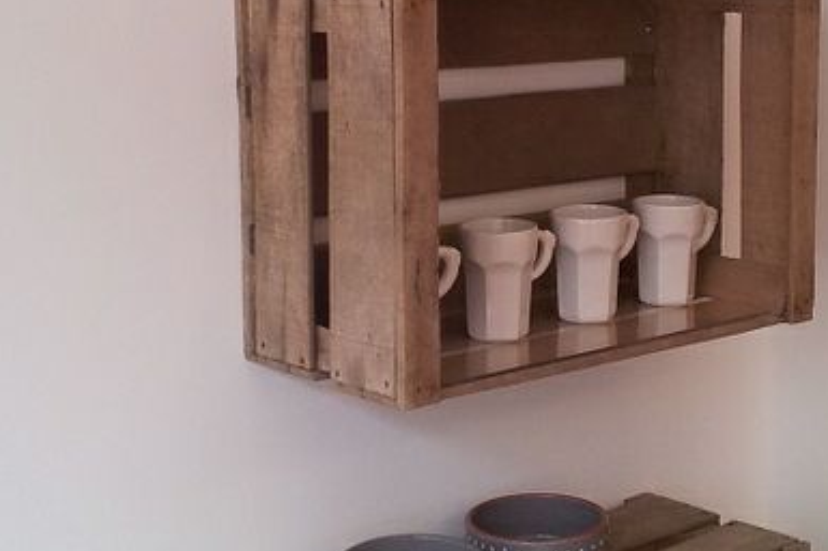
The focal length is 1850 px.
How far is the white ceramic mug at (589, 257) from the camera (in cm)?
168.8
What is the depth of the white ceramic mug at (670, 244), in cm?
176.4
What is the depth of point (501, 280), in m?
1.614
